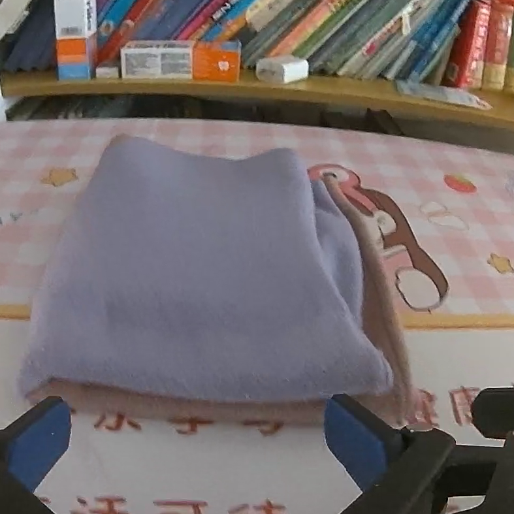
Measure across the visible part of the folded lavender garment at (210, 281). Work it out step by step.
Actual size ~ 19.7 cm
Endpoints: (41, 279), (389, 284)
Size in pixels = sqrt((389 - 41)**2 + (284 - 279)**2) = 348 px
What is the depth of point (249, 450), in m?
0.226
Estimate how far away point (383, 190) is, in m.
0.424
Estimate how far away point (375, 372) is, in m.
0.205
